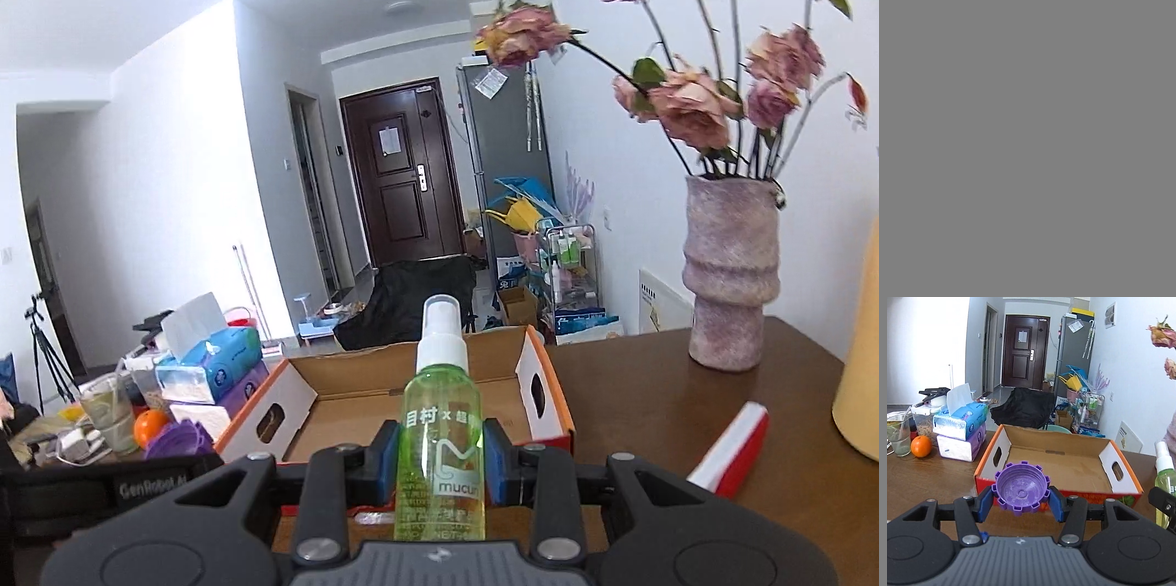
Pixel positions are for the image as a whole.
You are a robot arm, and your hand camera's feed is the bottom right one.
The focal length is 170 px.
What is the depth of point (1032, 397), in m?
1.663
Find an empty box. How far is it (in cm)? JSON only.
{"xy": [1090, 441], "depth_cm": 46.9}
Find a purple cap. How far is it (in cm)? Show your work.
Location: (1021, 488)
Endpoints: (995, 480), (1047, 496)
Apparent size = √((1047 − 995)² + (496 − 480)²) = 54 px
Physical size ≈ 4.8 cm
Depth = focal length × physical size ÷ apparent size = 170 × 4.8 ÷ 54 = 15.1 cm
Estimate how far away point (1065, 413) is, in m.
2.343
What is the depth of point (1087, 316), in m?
2.098
